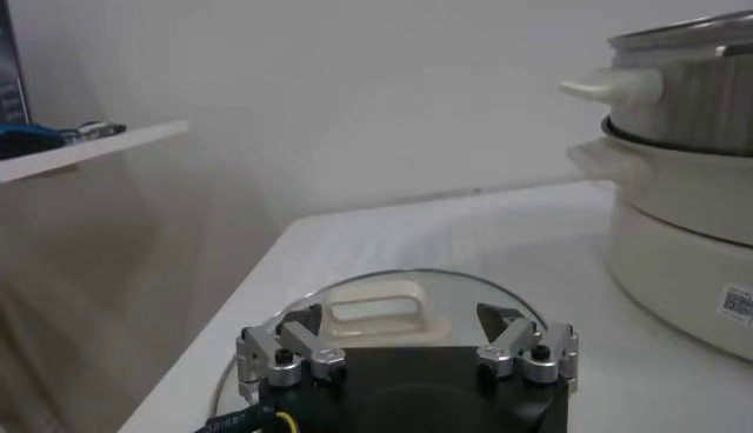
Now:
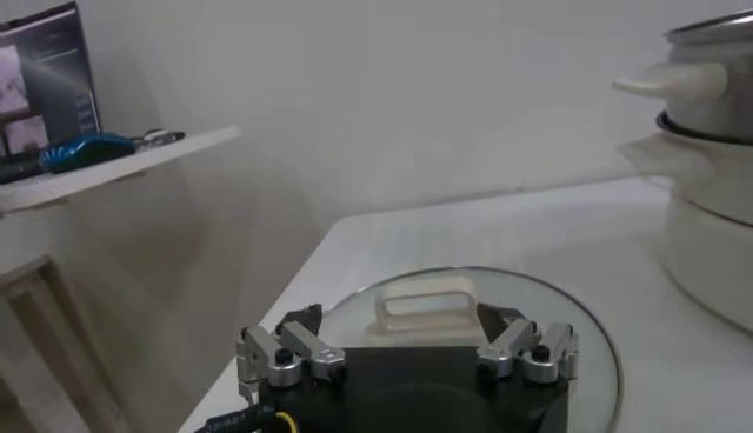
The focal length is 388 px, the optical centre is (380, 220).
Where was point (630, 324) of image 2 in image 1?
[575, 326]
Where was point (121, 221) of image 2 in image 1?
[59, 220]
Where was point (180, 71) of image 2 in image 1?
[124, 60]
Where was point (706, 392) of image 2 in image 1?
[643, 393]
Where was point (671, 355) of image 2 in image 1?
[612, 357]
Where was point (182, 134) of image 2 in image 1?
[123, 127]
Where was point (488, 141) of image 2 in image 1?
[446, 143]
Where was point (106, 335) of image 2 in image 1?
[41, 344]
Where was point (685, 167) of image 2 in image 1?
[627, 171]
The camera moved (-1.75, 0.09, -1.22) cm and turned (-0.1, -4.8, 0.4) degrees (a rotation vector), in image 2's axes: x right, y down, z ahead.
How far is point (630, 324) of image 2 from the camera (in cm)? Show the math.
Same point in image 1: (575, 326)
Lens distortion: small
Corrected for the turn = (575, 326) rotated by (0.1, 4.8, -0.4) degrees = (618, 329)
Shift in x = 618 - 630 = -12 px
Pixels from centre = 618 - 380 = 238 px
Depth = (focal length * move right - pixels from centre * move ahead) / shift = (388 * (-1.75) - 238 * (-1.22)) / (-12) = (-679 - (-290.36)) / (-12) = -388.64 / (-12) = 32.4 cm
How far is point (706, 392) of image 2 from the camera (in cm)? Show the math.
Same point in image 1: (643, 393)
Lens distortion: small
Corrected for the turn = (643, 393) rotated by (0.1, 4.8, -0.4) degrees = (694, 401)
Shift in x = 694 - 706 = -12 px
Pixels from centre = 694 - 380 = 314 px
Depth = (focal length * move right - pixels from centre * move ahead) / shift = (388 * (-1.75) - 314 * (-1.22)) / (-12) = (-679 - (-383.08)) / (-12) = -295.92 / (-12) = 24.7 cm
